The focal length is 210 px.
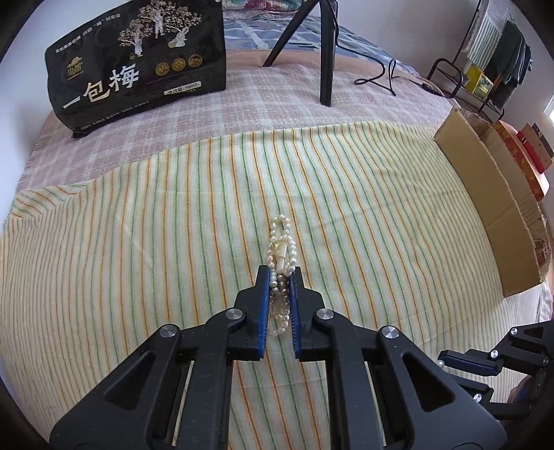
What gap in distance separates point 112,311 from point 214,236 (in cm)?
9.1

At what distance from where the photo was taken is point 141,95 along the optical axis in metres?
0.180

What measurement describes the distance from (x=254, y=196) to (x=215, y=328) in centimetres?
10.1

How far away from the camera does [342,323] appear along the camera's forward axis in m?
0.072

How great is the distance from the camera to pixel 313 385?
9.8 centimetres

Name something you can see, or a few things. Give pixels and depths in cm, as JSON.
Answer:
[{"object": "tripod", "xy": [325, 48], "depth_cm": 19.8}, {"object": "black bag", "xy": [139, 62], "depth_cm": 15.2}, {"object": "striped cloth", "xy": [145, 249], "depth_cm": 12.4}]

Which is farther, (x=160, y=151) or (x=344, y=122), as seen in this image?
(x=344, y=122)

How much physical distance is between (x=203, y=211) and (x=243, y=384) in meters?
0.116

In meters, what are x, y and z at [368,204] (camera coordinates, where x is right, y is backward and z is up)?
(0.073, -0.162, 0.012)

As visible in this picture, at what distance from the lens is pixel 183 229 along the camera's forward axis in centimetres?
13.4

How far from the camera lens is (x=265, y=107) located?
21.1 centimetres

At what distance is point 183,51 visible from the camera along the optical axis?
167 mm

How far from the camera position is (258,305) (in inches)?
3.31

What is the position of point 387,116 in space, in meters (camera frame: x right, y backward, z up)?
(0.150, -0.239, 0.140)

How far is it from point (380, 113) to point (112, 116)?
1.131 ft

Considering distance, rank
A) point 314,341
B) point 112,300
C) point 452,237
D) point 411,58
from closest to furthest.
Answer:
point 314,341, point 112,300, point 452,237, point 411,58

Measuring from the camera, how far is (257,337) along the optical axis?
6.9cm

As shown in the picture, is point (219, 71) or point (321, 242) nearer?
point (321, 242)
